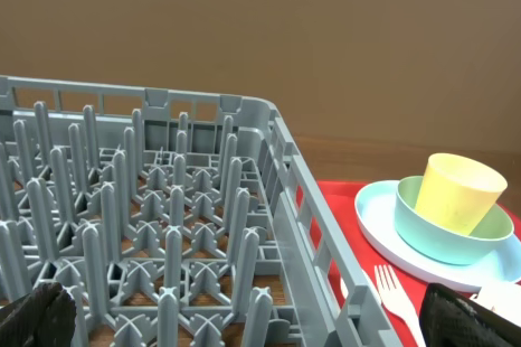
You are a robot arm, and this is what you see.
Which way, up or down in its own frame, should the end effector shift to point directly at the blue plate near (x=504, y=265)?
down
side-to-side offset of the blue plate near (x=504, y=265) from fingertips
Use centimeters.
right: 26.9 centimeters
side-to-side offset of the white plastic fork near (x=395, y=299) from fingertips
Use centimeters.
right: 13.3 centimeters
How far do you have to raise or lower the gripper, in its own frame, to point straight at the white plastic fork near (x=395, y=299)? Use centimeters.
down: 17.2 centimeters
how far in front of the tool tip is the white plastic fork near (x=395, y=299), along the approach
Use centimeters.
17.2 centimeters
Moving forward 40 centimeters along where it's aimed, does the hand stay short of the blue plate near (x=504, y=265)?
nope
